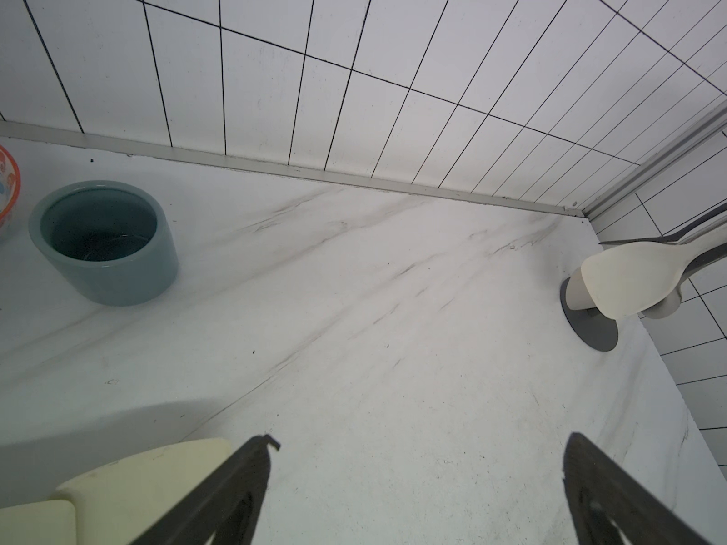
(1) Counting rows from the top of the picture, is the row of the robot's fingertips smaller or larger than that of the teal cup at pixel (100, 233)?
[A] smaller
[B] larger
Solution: [B] larger
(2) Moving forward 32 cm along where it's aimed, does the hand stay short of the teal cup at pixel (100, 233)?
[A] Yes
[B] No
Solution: [B] No
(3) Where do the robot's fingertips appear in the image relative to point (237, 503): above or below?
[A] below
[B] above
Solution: [B] above
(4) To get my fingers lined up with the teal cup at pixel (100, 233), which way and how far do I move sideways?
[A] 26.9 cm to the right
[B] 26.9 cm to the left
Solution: [B] 26.9 cm to the left
